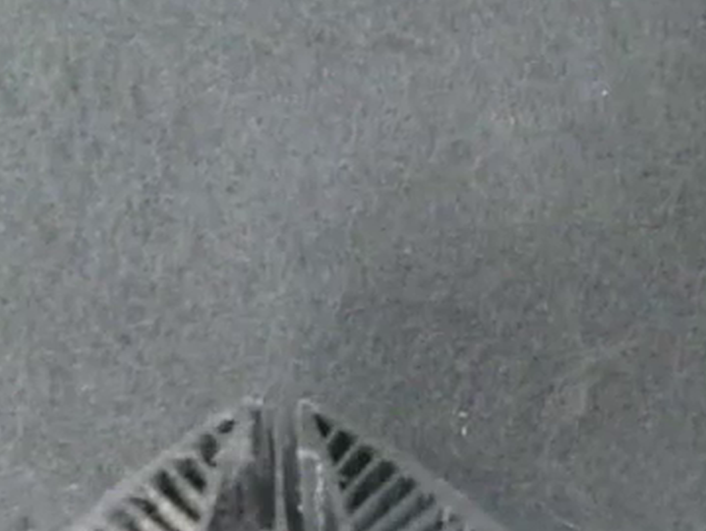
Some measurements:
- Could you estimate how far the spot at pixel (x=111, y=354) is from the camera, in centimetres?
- I'd say 14.2 centimetres.
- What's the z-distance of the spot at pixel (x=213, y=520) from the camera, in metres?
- I'd say 0.102 metres.
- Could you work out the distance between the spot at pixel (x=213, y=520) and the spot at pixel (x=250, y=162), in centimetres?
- Around 6.1 centimetres.
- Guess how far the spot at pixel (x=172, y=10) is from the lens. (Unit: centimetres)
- Approximately 14.4 centimetres.
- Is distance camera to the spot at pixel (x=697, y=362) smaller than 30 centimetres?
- yes
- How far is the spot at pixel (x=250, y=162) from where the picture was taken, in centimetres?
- About 14.3 centimetres from the camera.
